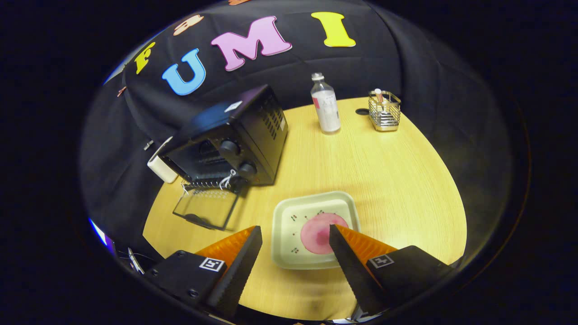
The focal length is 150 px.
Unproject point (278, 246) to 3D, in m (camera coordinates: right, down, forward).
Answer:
(-0.026, 0.162, 0.232)

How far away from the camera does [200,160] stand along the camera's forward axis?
1.421ft

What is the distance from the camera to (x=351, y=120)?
1.376 feet

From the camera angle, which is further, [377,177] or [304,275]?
[377,177]

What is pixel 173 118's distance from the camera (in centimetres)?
69.4

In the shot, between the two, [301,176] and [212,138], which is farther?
[301,176]

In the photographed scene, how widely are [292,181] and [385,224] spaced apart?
0.724ft

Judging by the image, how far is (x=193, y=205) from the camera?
39.3cm

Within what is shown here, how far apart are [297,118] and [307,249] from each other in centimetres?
48.7

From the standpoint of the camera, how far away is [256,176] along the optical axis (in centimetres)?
32.3

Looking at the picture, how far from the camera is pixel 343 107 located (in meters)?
0.493

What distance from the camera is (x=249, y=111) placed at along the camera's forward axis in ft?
0.839

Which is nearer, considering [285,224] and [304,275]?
[304,275]

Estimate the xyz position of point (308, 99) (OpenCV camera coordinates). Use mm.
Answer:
(77, -407, 683)

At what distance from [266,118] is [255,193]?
0.203 meters

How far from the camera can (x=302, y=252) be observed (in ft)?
0.701

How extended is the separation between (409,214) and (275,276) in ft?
0.879

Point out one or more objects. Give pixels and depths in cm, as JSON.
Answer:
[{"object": "pale tray", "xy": [289, 253], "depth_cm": 22.0}]
